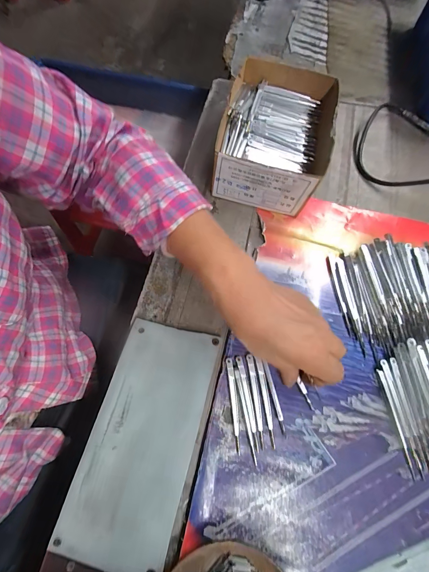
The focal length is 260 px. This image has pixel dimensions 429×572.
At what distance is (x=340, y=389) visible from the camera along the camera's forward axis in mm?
271

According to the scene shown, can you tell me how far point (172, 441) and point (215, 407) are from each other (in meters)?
0.048

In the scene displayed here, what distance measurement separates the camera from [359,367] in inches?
10.97

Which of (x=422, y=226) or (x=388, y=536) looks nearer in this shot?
(x=388, y=536)

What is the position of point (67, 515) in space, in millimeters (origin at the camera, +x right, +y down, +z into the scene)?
(-125, 194, 217)

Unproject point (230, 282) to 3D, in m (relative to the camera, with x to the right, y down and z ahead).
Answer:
(0.012, -0.004, 0.210)

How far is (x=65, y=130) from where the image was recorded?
0.213m

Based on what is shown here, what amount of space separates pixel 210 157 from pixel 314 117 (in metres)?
0.178

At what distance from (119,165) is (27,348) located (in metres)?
0.219

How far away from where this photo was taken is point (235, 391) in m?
0.260

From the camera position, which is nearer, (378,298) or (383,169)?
(378,298)

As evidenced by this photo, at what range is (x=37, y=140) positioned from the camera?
7.66 inches

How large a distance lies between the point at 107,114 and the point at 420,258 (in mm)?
352

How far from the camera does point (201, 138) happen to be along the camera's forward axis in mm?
426

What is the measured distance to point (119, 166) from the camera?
22.6 cm

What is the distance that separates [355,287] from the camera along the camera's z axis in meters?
0.297

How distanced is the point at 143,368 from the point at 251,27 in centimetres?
57.0

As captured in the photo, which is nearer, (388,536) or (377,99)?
(388,536)

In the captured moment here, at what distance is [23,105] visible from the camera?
183 millimetres

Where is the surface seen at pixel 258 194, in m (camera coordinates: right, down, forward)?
(0.051, -0.109, 0.308)

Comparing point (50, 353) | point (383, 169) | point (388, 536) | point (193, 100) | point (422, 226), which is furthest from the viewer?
point (193, 100)

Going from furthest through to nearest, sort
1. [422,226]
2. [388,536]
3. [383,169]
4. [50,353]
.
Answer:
[383,169] → [422,226] → [50,353] → [388,536]

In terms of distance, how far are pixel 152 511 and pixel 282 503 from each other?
113mm
